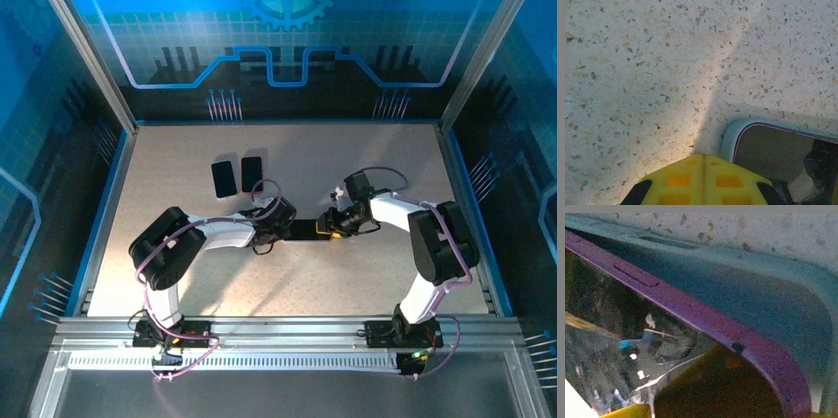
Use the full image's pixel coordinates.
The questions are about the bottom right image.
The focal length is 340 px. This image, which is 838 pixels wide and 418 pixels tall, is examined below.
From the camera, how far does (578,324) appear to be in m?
0.128

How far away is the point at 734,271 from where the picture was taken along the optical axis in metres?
0.091

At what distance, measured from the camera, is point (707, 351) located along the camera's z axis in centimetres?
8.6

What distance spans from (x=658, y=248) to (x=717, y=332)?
0.140 feet

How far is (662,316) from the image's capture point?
0.096m

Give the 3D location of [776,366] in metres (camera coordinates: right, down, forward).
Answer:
(0.015, 0.010, 0.068)

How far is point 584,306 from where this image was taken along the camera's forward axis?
122mm

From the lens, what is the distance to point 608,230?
11.4 centimetres

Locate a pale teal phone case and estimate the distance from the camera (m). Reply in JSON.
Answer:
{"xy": [775, 294], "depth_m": 0.086}

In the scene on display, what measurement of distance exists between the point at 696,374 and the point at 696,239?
0.039 meters

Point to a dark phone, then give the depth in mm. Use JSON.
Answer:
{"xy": [596, 303], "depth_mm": 117}

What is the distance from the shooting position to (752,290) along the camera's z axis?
90 mm

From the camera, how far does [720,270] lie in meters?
0.094

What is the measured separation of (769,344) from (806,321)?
17mm

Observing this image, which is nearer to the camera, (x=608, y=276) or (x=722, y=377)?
(x=722, y=377)

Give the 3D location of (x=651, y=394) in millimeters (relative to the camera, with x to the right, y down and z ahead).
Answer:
(-16, 25, 108)

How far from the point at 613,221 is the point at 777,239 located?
2.51 inches

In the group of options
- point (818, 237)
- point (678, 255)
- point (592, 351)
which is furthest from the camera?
point (592, 351)

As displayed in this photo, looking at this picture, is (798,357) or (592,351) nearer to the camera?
(798,357)
